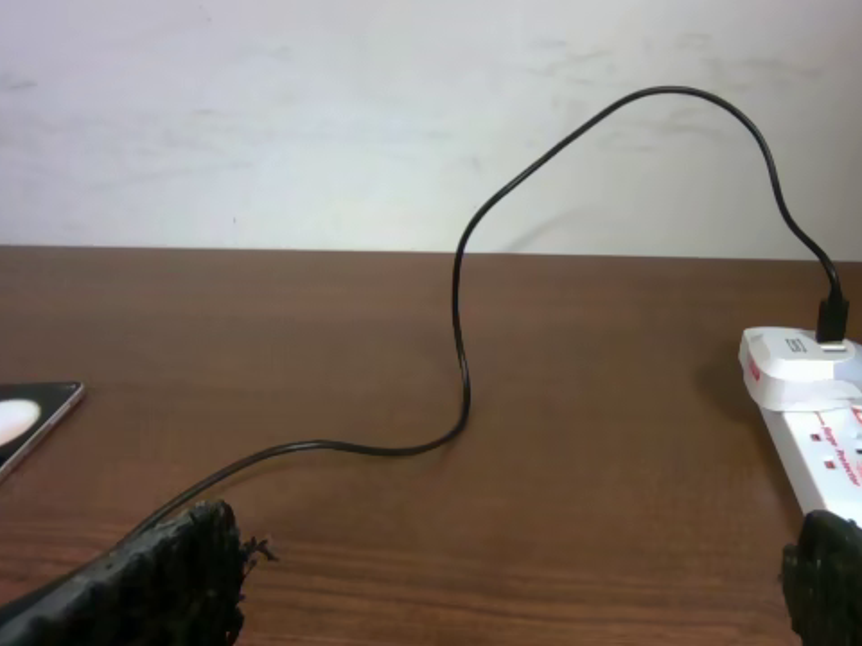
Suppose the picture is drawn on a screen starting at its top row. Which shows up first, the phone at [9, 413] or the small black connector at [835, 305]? The small black connector.
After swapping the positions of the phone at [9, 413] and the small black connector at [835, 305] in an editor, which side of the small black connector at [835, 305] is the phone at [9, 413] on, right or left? Right.
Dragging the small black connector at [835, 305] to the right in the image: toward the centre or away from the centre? Away from the centre.
